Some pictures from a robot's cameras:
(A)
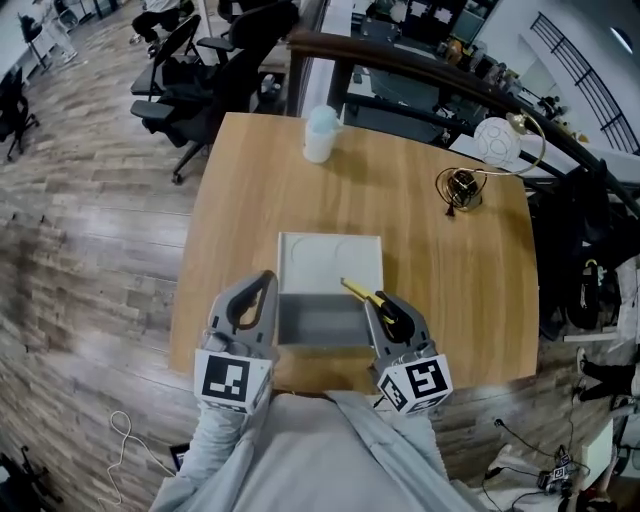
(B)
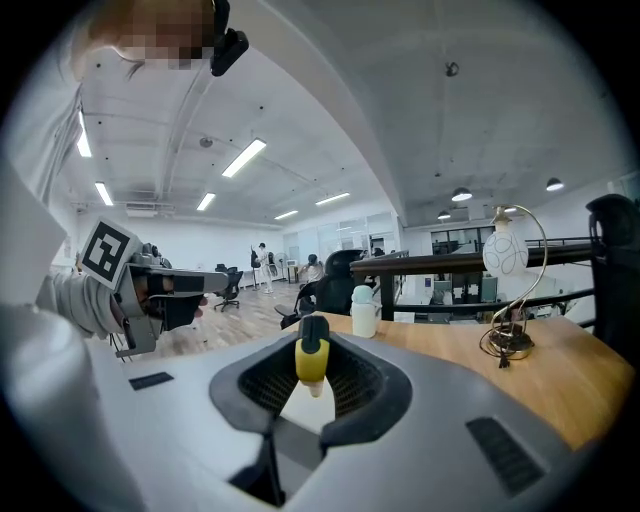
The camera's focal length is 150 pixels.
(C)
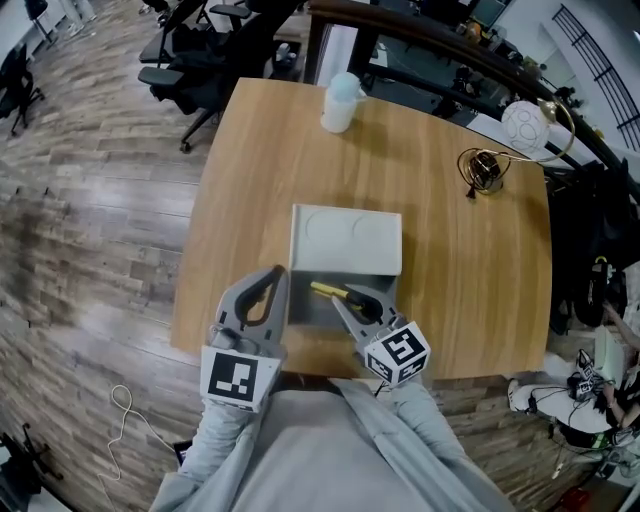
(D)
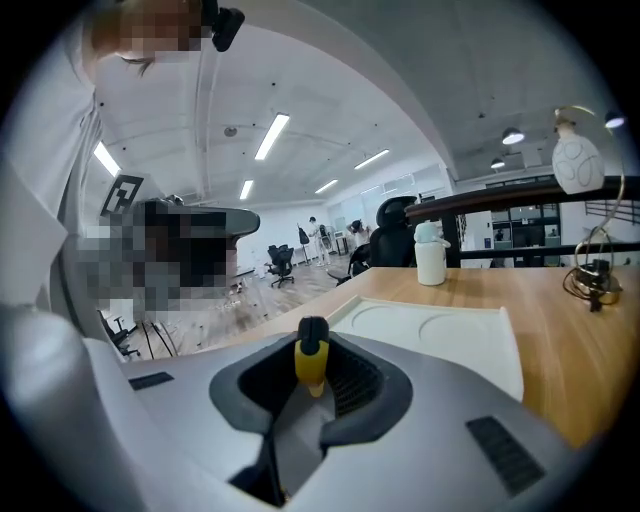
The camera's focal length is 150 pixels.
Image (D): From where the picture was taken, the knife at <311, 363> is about 0.08 meters away.
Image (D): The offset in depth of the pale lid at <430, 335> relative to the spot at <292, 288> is -3.17 meters.
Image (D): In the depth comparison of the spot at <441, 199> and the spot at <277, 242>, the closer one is the spot at <441, 199>.
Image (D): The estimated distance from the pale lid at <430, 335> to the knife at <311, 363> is 0.16 meters.
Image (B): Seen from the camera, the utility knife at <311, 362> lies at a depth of 0.08 meters.
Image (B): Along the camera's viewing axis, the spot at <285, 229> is 5.99 meters out.
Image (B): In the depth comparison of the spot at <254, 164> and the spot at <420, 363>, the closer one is the spot at <420, 363>.
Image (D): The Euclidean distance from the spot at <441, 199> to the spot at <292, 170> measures 4.92 meters.
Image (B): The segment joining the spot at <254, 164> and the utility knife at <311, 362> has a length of 4.21 meters.
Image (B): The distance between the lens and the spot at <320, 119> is 2.26 meters.
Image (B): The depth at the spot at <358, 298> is 0.50 meters.
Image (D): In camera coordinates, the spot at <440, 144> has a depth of 1.85 meters.
